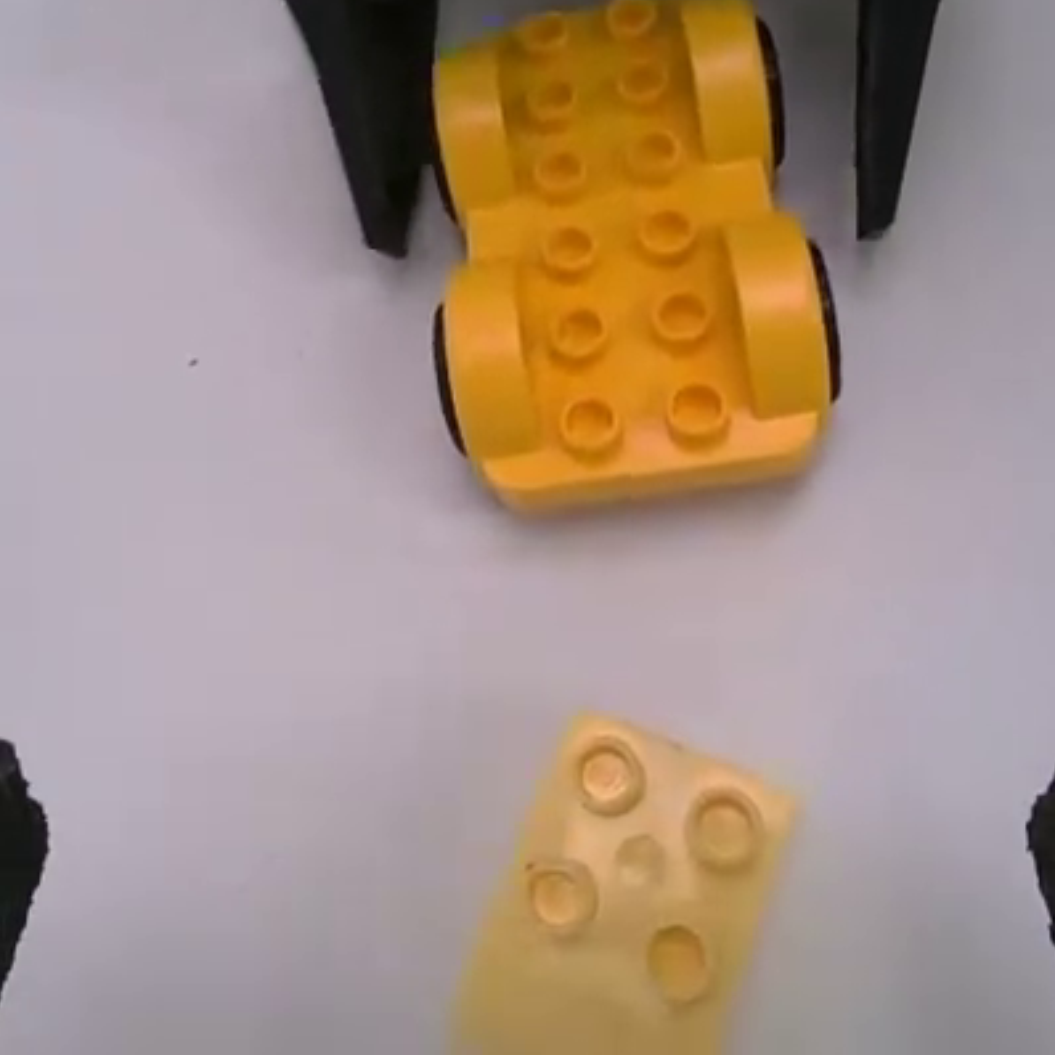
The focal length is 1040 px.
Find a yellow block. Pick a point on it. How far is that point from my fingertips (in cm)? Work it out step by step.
Where the fingertips would meet: at (531, 804), depth ≈ 9.5 cm
Yellow block: at (618, 934), depth ≈ 12.8 cm
Forward = object depth - fingertip depth = 12.8 - 9.5 = 3.3 cm
Right of the fingertips ≈ 1.1 cm
Down from the fingertips ≈ 2.8 cm
Distance = √(forward² + right² + down²) = √(3.3² + 1.1² + 2.8²) = 4.5 cm
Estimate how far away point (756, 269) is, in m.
0.152
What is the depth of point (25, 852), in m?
0.093
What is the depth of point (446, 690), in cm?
16.6
